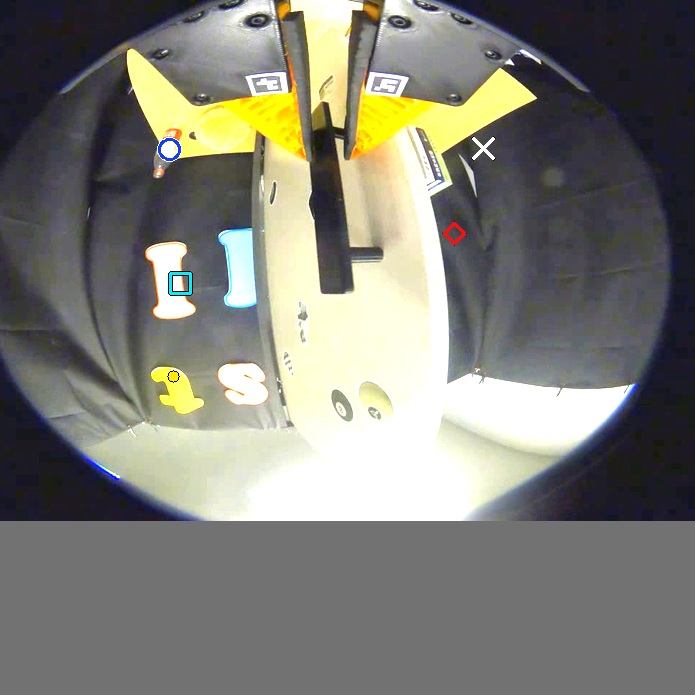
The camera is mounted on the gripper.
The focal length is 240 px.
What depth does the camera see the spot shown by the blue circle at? 42.9 centimeters
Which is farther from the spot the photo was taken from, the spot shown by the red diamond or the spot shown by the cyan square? the spot shown by the red diamond
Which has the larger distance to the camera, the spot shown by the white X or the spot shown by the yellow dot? the spot shown by the white X
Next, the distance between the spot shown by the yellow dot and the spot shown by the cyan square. 41.5 centimeters
